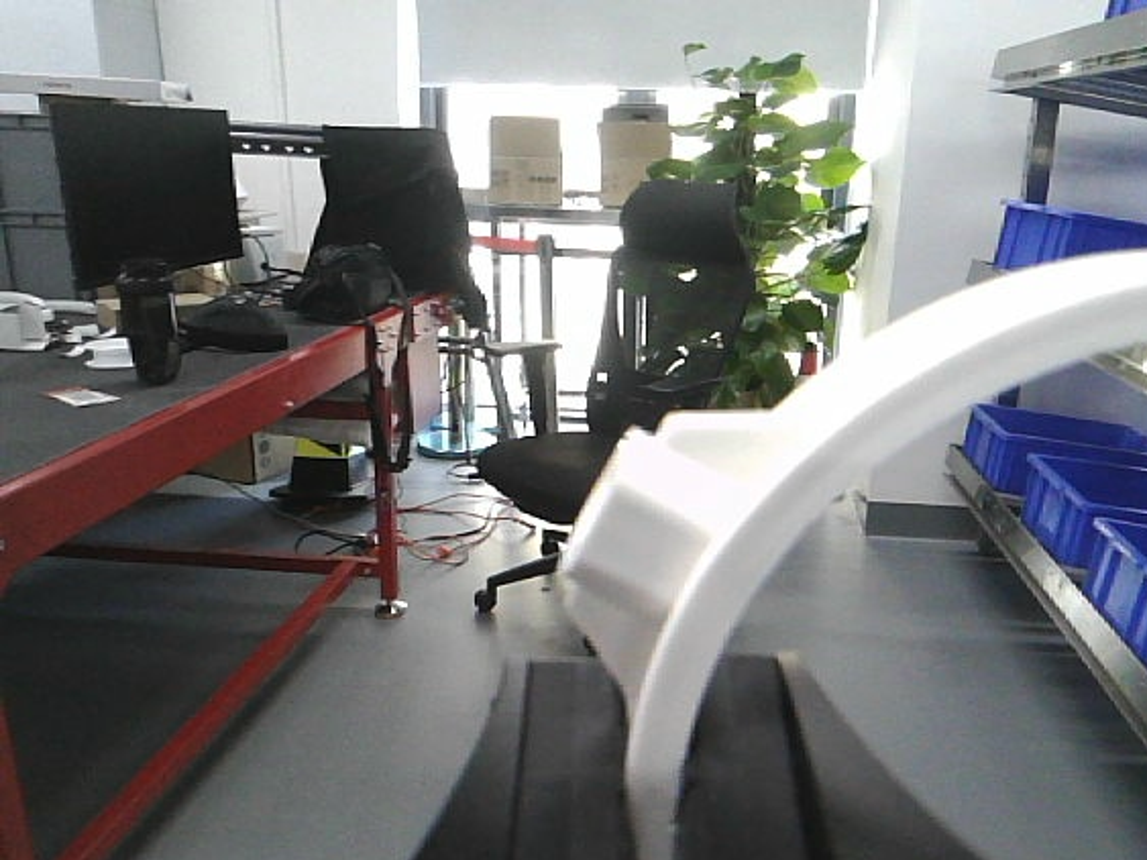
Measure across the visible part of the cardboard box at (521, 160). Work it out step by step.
True span: about 23.3 cm
Opposite edges: (492, 160), (561, 160)
Span in the image = 561 - 492 = 69 px
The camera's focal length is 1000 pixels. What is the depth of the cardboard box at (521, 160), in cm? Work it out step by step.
Distance = focal length * true span / span in the image = 1000 * 23.3 / 69 = 337.7 cm
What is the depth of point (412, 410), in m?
2.60
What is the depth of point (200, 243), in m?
2.06
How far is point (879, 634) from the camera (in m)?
2.49
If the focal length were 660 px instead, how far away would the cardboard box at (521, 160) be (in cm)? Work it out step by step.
Distance = focal length * true span / span in the image = 660 * 23.3 / 69 = 222.9 cm
